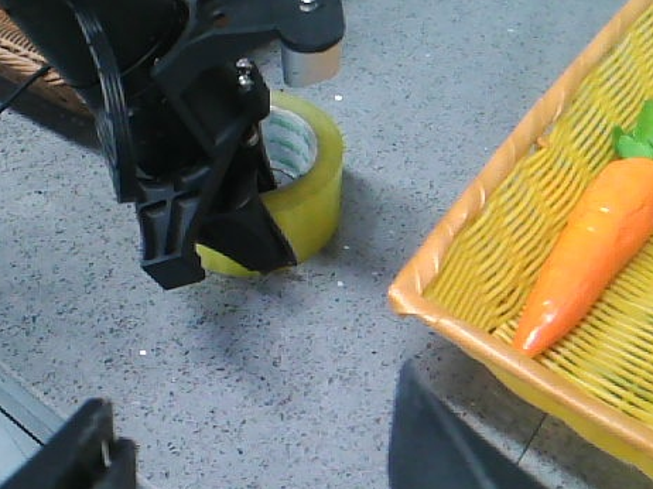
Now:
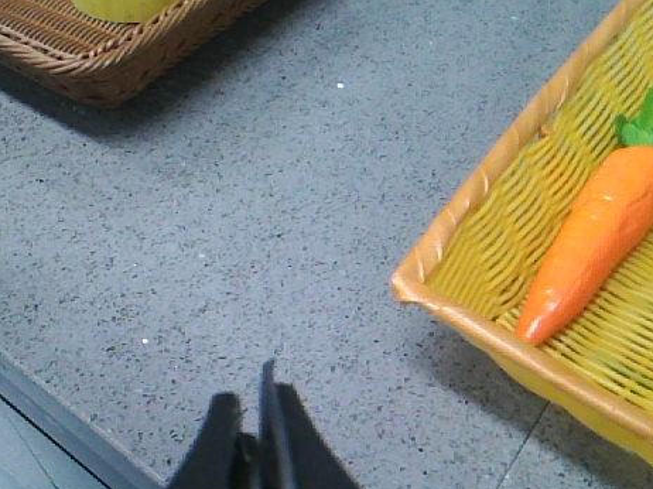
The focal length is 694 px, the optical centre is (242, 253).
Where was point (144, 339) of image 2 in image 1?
[142, 351]
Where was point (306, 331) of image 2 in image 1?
[303, 342]
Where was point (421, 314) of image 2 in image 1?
[419, 326]
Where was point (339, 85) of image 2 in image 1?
[337, 97]
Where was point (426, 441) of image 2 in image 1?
hidden
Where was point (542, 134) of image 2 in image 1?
[538, 147]
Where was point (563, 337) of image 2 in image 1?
[560, 348]
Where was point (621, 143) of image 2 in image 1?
[617, 155]
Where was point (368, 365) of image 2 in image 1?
[366, 376]
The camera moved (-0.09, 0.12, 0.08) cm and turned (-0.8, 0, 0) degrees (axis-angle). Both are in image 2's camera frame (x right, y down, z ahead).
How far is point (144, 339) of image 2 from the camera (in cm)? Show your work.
In image 1: (142, 351)
Lens distortion: small
Corrected for the turn = (142, 351) rotated by (0.8, 0, 0) degrees = (142, 341)
Shift in x = 142 - 144 = -2 px, too small to triangulate
Depth by eye ~ 36.3 cm
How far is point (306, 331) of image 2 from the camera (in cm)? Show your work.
In image 1: (303, 342)
Lens distortion: small
Corrected for the turn = (303, 342) rotated by (0.8, 0, 0) degrees = (303, 332)
Shift in x = 303 - 306 = -3 px, too small to triangulate
Depth by eye ~ 36.1 cm
